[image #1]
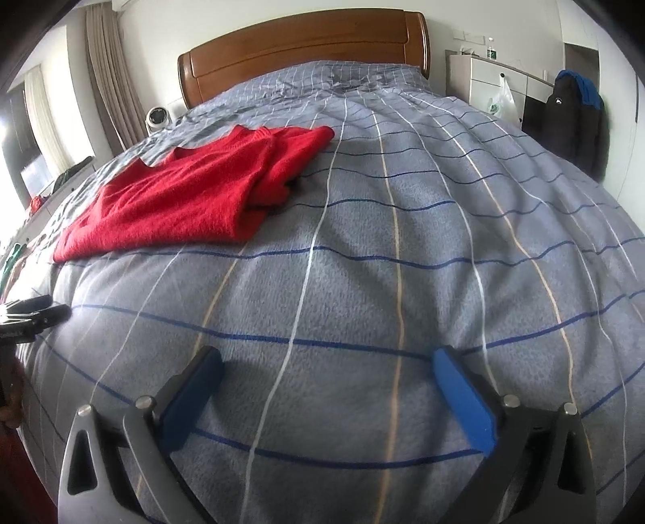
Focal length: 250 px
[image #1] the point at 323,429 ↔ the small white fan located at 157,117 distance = 245.6 cm
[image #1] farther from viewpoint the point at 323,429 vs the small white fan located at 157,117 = The small white fan located at 157,117
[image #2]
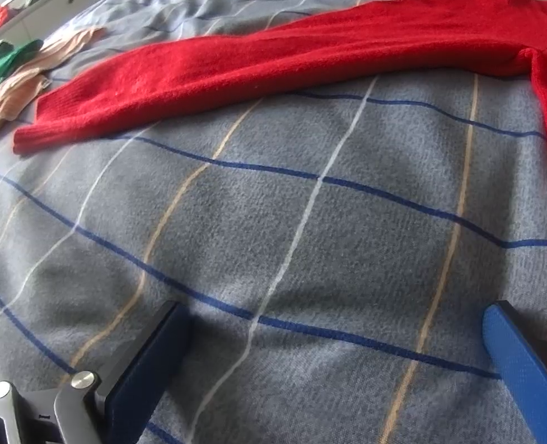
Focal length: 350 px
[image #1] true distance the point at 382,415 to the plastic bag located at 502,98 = 163.5 cm
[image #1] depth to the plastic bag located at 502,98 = 84.6 cm
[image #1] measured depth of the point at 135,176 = 28.1 cm
